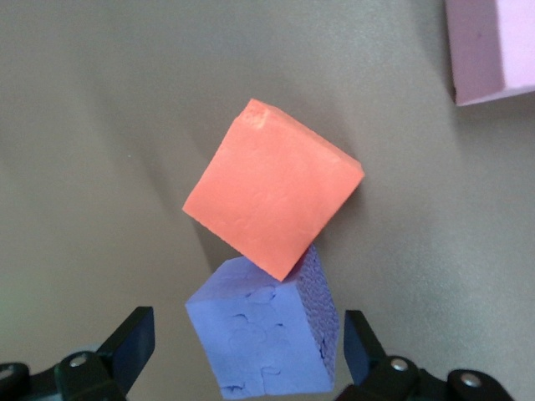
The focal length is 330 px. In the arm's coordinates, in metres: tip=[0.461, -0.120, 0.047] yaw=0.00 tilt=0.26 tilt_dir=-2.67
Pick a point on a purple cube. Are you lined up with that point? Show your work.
Purple cube: at (263, 337)
Where the gripper would land: (249, 326)
Gap right in the image ≈ 0.009 m
Gap up in the image ≈ -0.003 m
Image right, in the arm's axes = (cos(yaw), sin(yaw)) = (cos(0.00), sin(0.00)) = (1.000, 0.000)
Image up, in the arm's axes = (-sin(yaw), cos(yaw)) = (0.000, 1.000)
Move = gap right × image right + gap up × image up = 0.009 × (1.000, 0.000) + (-0.003) × (0.000, 1.000) = (0.009, -0.003) m
New position = tip + move = (0.461, -0.120) + (0.009, -0.003) = (0.470, -0.123) m
Length of the move = √(0.009² + (-0.003)²) = 0.009 m
Lined up (within 0.02 m)? 0.009 < 0.02, so yes
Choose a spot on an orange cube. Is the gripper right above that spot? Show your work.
Orange cube: at (271, 196)
Where the gripper would land: (249, 326)
Gap right in the image ≈ 0.014 m
Gap up in the image ≈ 0.068 m
Image right, in the arm's axes = (cos(yaw), sin(yaw)) = (cos(0.00), sin(0.00)) = (1.000, 0.000)
Image up, in the arm's axes = (-sin(yaw), cos(yaw)) = (0.000, 1.000)
Move = gap right × image right + gap up × image up = 0.014 × (1.000, 0.000) + 0.068 × (0.000, 1.000) = (0.014, 0.068) m
New position = tip + move = (0.461, -0.120) + (0.014, 0.068) = (0.475, -0.052) m
Length of the move = √(0.014² + 0.068²) = 0.069 m
Lined up (within 0.02 m)? 0.069 ≥ 0.02, so no
